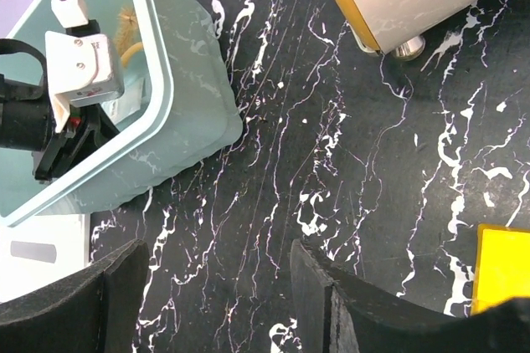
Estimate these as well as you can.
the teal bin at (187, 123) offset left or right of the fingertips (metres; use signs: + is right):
-0.03
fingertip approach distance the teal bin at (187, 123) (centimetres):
17
